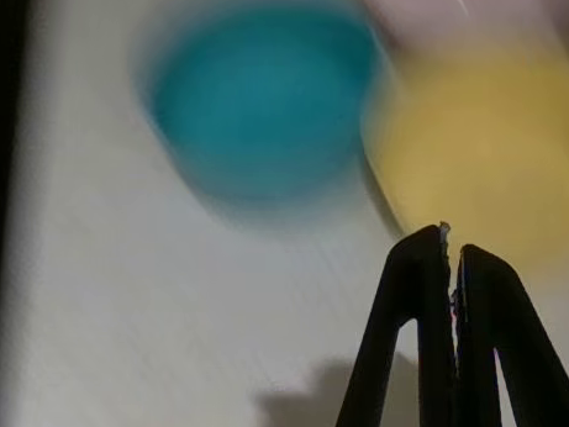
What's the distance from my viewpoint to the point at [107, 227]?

~41 centimeters

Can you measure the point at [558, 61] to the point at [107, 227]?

~24 centimeters

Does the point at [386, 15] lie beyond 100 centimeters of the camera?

no

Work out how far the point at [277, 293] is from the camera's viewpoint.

~38 centimeters

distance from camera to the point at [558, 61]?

~39 centimeters

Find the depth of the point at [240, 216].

~40 centimeters

